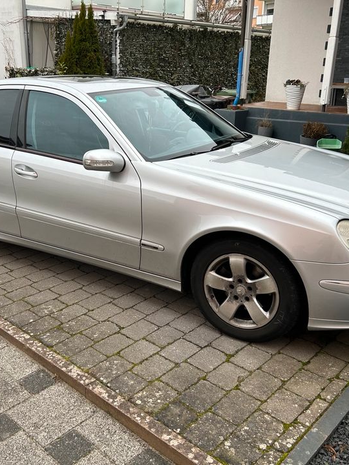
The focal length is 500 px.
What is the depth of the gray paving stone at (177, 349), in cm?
333.0
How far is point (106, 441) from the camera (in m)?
2.645
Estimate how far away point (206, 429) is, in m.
2.596
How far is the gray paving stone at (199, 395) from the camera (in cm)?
287.3
